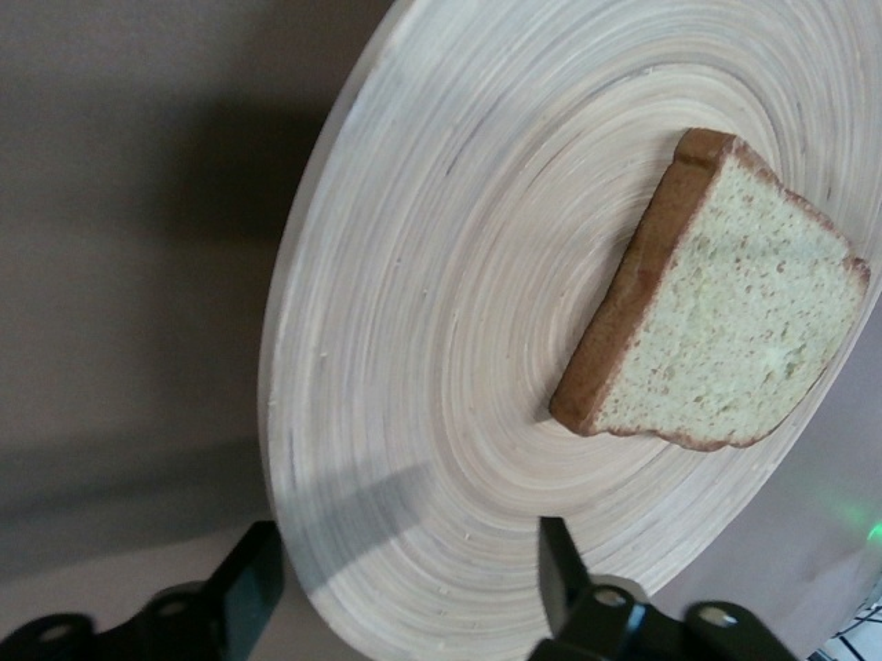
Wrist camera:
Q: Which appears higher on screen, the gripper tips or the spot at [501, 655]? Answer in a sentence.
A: The gripper tips are higher in the 2D image.
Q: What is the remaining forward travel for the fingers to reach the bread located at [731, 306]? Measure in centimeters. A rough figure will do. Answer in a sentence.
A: To be level with the bread located at [731, 306], the gripper must still advance 5 centimeters.
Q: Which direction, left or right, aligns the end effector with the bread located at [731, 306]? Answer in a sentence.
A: Relative to the end effector, the bread located at [731, 306] falls on the right.
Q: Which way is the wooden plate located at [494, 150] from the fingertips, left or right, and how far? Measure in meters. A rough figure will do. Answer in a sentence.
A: The lateral offset of the wooden plate located at [494, 150] from the gripper fingertips is 0.02 meters right.
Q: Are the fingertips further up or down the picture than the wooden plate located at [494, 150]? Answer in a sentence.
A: In the picture, the fingertips appear further down.
